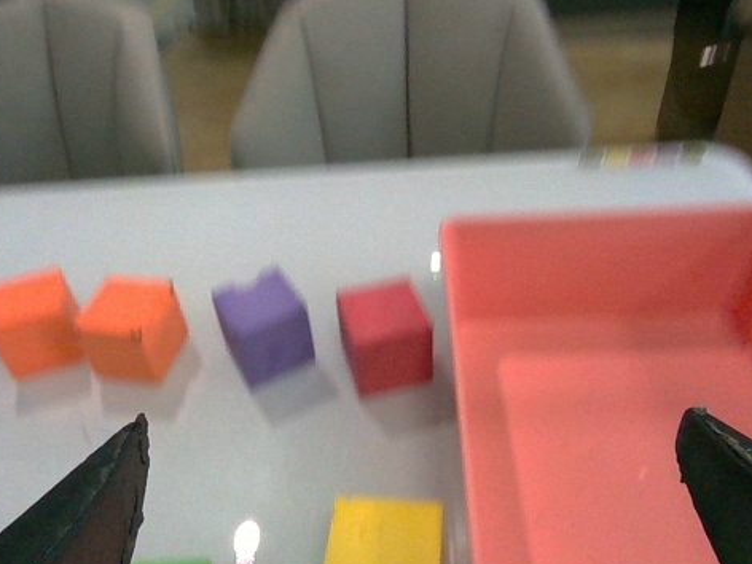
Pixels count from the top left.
Distance and direction, both horizontal and vertical, from the gripper's aim to the block at (384,550), in centimetres? Roughly is fine. Answer in a sentence.
Getting the TCP in line with the block at (384,550) takes 2 cm right and 21 cm down.
How far ahead of your fingertips is the block at (384,550), counting only the way the gripper faces, in centimetres? Roughly is fine. Answer in a sentence.
The along-axis distance from the fingertips to the block at (384,550) works out to 14 cm.
